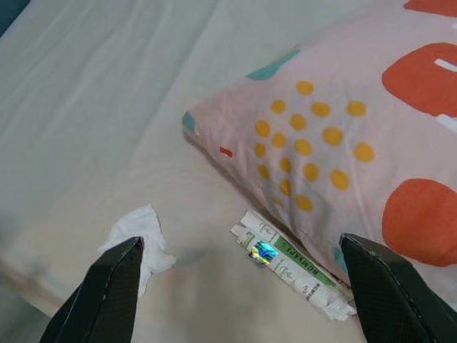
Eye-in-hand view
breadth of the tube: 3.3 centimetres.
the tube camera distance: 33.0 centimetres.
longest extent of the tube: 13.9 centimetres.
